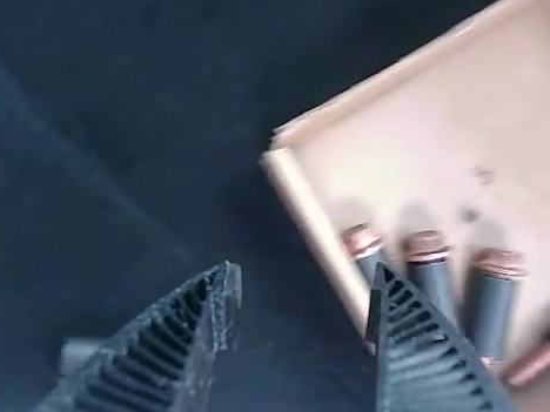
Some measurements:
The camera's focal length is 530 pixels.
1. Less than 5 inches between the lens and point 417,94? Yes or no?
No.
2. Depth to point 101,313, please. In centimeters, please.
About 22.4 centimeters from the camera.
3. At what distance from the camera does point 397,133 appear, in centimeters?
Around 24.2 centimeters.
